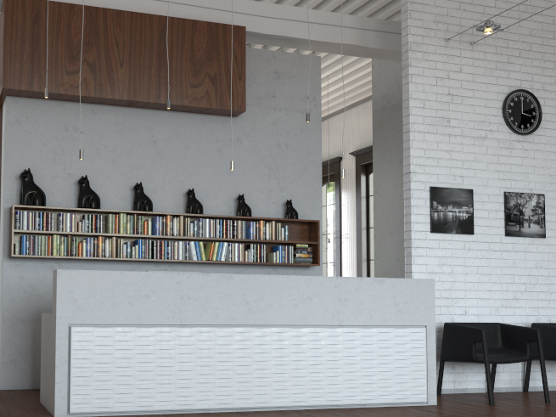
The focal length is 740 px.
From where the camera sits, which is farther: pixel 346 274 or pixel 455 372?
pixel 346 274

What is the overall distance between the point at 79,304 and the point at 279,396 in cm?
186

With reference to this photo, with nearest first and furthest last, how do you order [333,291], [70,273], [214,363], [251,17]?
[70,273], [214,363], [333,291], [251,17]

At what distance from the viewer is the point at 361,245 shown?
13935mm

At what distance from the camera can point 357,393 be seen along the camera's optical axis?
6.57m

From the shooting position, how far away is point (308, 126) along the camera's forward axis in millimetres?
8677

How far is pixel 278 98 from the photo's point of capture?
8552 mm

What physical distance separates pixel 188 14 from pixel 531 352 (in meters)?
5.04

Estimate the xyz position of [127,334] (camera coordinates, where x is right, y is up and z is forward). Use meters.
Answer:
(-1.20, -0.99, 5.76)

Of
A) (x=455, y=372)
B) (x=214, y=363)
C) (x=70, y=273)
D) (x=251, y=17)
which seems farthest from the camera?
(x=251, y=17)

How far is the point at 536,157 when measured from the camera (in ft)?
28.3

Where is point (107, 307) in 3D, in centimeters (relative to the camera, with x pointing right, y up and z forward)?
(-135, -77, 572)

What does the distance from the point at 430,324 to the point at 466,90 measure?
2.73 m

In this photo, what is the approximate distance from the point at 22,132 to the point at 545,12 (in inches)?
232

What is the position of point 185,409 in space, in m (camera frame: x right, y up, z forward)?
(-0.76, -1.62, 5.89)

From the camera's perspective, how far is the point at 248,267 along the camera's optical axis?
26.8ft

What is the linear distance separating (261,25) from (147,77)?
1599 millimetres

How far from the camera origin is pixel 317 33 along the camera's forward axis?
878 cm

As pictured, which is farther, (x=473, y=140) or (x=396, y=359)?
(x=473, y=140)

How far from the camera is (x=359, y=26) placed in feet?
29.6

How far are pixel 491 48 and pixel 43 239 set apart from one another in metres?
5.20

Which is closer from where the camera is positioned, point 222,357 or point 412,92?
point 222,357

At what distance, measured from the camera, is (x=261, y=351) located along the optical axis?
20.4ft
